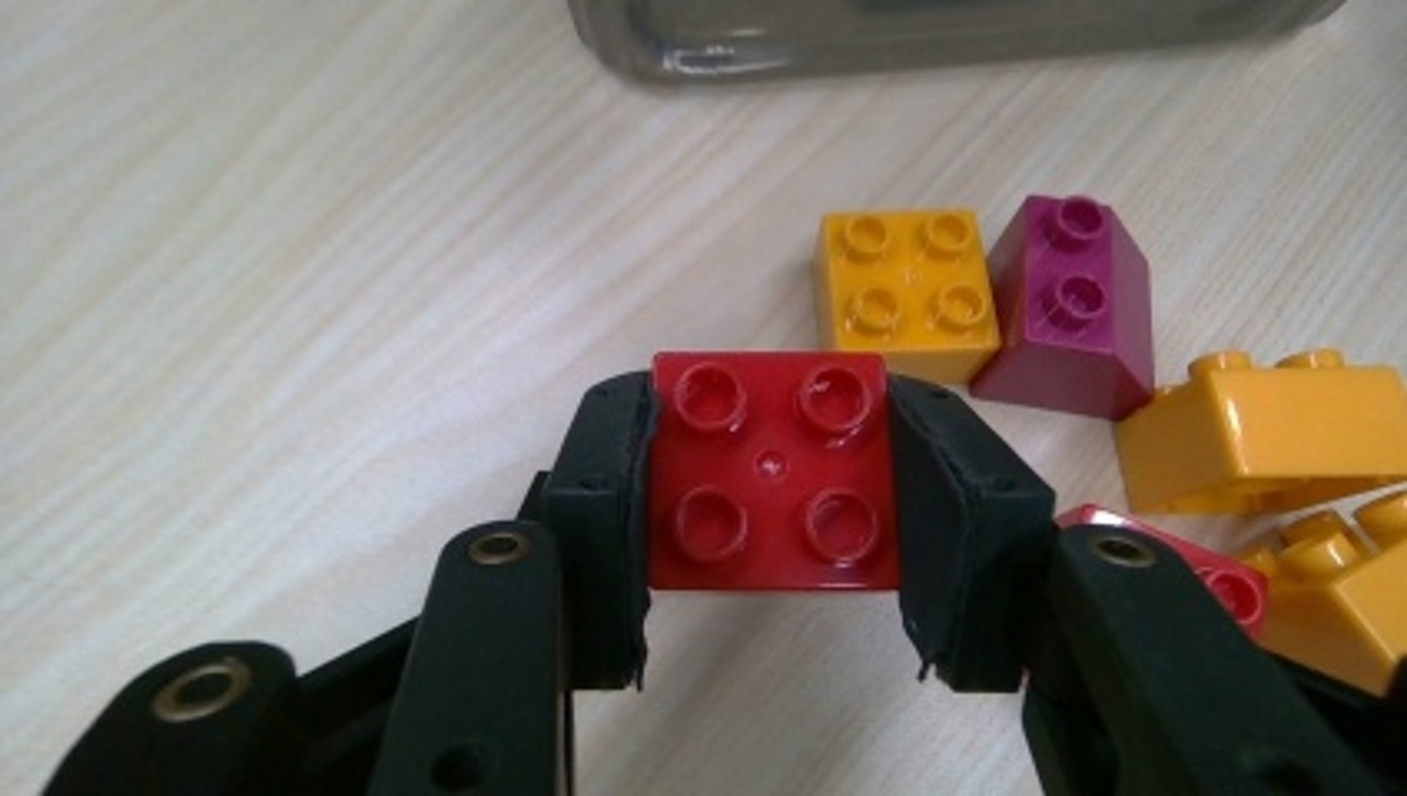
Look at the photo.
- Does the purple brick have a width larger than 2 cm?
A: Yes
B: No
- A: Yes
